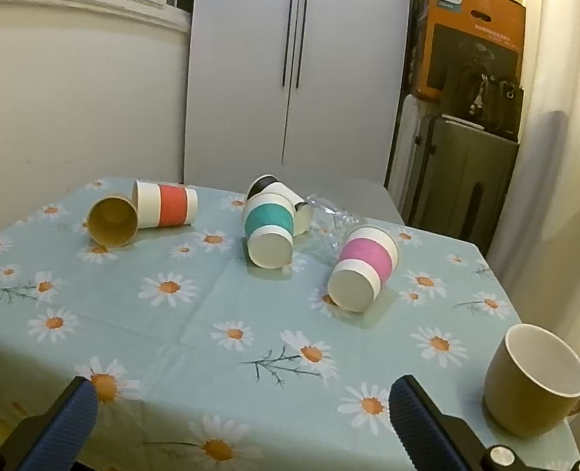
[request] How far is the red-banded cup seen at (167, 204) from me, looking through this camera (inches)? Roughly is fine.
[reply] 19in
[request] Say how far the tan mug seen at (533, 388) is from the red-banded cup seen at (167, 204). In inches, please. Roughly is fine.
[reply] 19in
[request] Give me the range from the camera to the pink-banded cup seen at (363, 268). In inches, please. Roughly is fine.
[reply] 15in
